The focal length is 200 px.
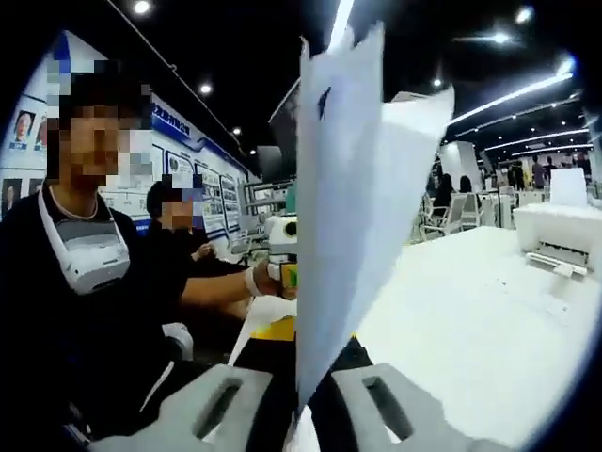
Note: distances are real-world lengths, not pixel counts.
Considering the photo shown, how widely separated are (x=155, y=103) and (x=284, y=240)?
2479 mm

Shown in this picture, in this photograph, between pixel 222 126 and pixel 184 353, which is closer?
pixel 184 353

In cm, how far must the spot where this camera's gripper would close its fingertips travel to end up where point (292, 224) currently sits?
20.6

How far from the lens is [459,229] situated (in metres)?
1.67

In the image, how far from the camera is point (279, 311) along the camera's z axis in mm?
432

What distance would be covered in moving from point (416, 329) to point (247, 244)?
3016 mm

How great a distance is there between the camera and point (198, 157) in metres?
2.64

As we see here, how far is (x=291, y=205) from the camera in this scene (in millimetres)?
1778

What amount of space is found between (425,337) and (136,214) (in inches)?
75.64

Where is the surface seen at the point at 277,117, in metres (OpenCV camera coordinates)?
(-0.149, -0.673, 1.054)

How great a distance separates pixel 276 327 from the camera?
92 mm

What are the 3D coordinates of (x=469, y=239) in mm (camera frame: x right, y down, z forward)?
(726, 46, 626)

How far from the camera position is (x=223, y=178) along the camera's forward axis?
3.73 m

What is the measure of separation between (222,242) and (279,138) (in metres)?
2.52

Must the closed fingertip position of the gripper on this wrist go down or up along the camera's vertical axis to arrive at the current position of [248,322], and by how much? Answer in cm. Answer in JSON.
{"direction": "down", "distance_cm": 15.3}

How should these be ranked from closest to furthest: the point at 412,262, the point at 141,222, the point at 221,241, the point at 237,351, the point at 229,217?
the point at 237,351 < the point at 412,262 < the point at 141,222 < the point at 221,241 < the point at 229,217

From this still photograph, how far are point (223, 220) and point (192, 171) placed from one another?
1207 mm

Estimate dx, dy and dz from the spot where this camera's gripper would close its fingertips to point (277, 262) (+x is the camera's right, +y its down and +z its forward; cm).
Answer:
(-5.0, -0.3, 17.6)

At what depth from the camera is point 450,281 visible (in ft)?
1.25

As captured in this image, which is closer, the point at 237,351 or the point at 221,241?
the point at 237,351

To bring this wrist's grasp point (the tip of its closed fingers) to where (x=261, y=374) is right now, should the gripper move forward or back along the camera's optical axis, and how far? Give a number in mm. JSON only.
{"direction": "back", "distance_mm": 71}

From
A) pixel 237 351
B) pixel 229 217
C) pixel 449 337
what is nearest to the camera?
pixel 449 337

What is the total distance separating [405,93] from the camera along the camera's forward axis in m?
2.14

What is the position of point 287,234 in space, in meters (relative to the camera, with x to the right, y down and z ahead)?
(-0.023, 0.008, 0.320)

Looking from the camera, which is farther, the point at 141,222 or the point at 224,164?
the point at 224,164

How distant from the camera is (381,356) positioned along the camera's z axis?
0.754 ft

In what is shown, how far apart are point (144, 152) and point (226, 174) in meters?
2.57
